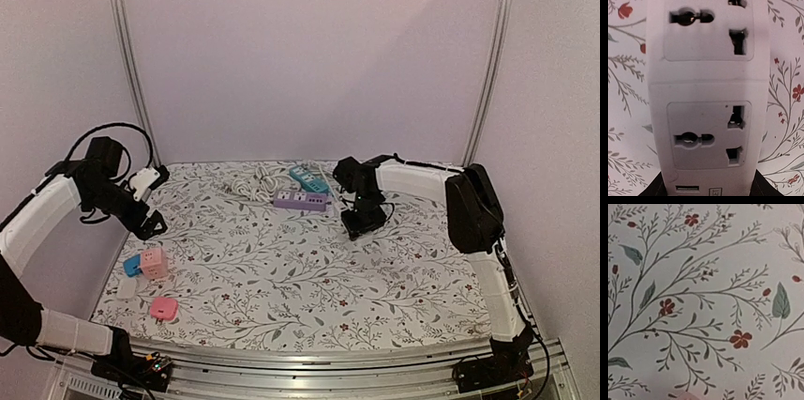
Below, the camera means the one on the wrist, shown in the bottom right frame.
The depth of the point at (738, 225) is 28.7 centimeters.
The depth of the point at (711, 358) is 27.3 centimeters.
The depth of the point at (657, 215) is 30.0 centimeters.
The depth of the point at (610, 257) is 30.0 centimeters.
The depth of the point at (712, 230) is 29.0 centimeters.
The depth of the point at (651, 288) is 29.0 centimeters.
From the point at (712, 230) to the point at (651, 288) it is 8.2 centimeters.
